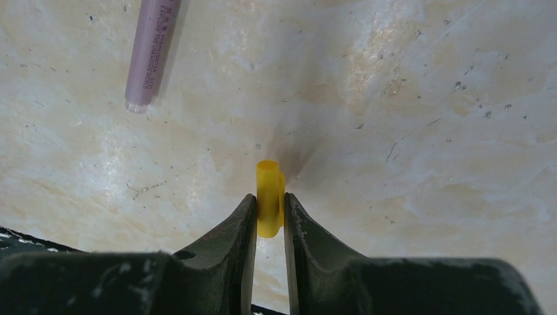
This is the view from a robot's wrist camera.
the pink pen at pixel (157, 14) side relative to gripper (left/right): left
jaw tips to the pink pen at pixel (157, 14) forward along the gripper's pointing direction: 0.03 m
